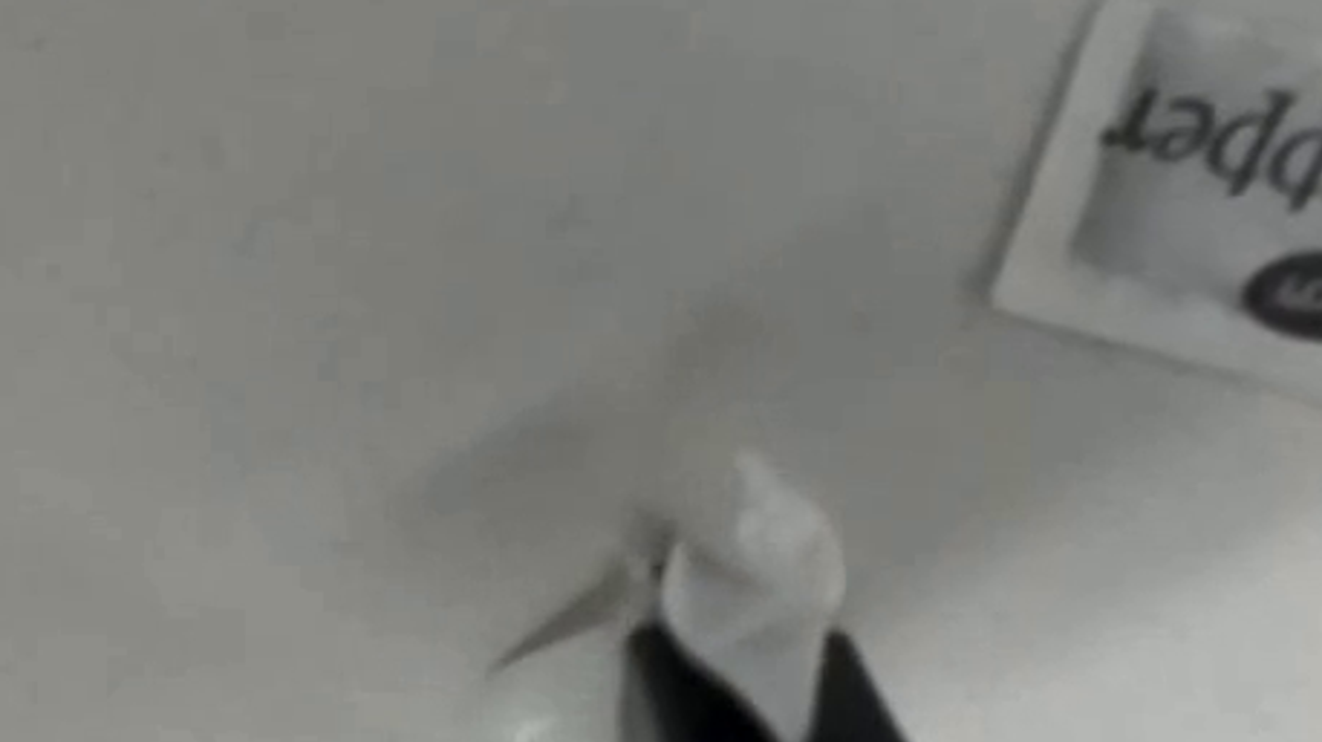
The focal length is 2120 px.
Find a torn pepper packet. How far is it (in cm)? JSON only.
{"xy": [1231, 194], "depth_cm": 16.3}
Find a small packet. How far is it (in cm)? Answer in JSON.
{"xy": [760, 584], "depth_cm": 17.4}
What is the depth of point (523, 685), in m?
0.184
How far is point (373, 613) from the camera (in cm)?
18.5
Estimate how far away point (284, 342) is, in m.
0.179
